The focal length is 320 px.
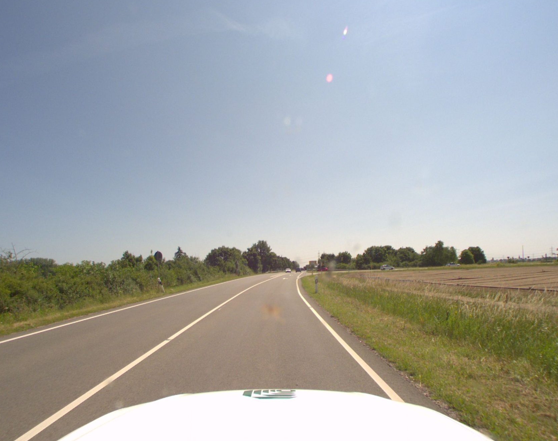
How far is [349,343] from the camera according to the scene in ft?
20.7

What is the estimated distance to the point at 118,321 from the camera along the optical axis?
901 cm

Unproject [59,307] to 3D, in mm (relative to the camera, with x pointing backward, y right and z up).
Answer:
(-13175, -9492, -3690)

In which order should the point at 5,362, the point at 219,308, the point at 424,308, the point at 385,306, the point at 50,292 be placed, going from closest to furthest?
1. the point at 5,362
2. the point at 424,308
3. the point at 385,306
4. the point at 219,308
5. the point at 50,292

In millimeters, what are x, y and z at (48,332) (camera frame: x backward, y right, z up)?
(-7351, -5626, -2682)

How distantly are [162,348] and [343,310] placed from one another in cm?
722

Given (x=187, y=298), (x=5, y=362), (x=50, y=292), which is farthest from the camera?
(x=187, y=298)

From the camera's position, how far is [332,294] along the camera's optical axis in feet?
61.5

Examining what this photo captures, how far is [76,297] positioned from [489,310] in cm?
1583

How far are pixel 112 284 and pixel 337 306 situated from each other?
14.1 metres

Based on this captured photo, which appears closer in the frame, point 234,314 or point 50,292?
point 234,314

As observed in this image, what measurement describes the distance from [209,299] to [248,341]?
9.86m

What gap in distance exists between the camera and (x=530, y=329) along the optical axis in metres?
5.91

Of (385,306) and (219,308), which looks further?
(219,308)

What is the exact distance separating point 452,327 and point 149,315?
8.81 metres

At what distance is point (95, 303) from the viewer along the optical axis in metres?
14.4

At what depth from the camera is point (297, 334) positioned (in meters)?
7.30

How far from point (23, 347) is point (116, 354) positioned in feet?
7.59

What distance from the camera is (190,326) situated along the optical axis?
27.0 ft

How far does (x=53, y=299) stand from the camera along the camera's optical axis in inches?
507

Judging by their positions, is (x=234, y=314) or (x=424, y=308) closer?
(x=424, y=308)

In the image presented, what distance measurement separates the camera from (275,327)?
800 cm

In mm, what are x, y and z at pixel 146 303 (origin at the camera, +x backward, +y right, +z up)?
(-14169, -6076, -3708)
